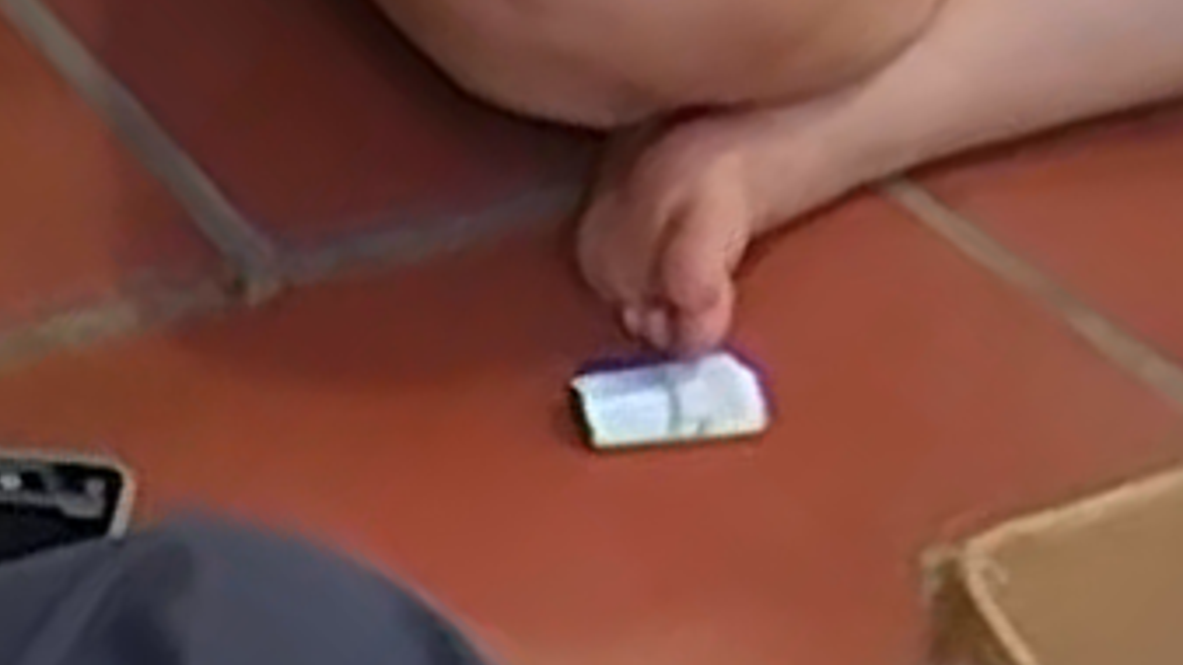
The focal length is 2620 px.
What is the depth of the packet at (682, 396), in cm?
89.4
